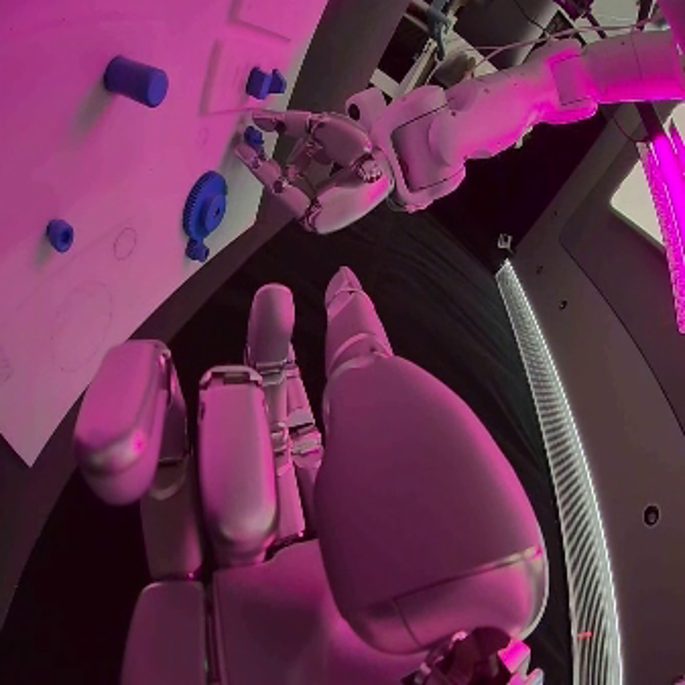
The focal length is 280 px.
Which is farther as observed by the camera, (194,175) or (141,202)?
(194,175)

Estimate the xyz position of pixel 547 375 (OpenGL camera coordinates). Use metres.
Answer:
(1.616, -0.173, -1.786)

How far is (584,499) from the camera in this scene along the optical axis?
42.85 inches

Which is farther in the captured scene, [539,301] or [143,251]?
[539,301]

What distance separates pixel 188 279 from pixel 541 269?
9.878 feet

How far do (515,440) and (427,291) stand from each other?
910 millimetres

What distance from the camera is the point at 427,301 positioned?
1636 millimetres

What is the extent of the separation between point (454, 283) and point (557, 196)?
6.477 ft

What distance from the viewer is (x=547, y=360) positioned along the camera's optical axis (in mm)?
1830

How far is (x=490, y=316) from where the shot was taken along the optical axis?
2180 mm

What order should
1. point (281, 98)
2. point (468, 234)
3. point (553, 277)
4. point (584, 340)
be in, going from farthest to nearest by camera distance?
point (468, 234), point (553, 277), point (584, 340), point (281, 98)

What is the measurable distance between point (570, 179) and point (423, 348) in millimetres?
2956

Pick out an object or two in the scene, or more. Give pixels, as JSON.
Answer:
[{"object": "board", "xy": [76, 192]}]

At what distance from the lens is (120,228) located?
16.6 centimetres

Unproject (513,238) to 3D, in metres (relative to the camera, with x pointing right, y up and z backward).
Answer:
(2.022, 1.036, -2.830)

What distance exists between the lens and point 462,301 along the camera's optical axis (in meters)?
1.956

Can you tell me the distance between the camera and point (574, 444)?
1.321 meters

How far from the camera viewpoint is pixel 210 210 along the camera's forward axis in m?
0.253
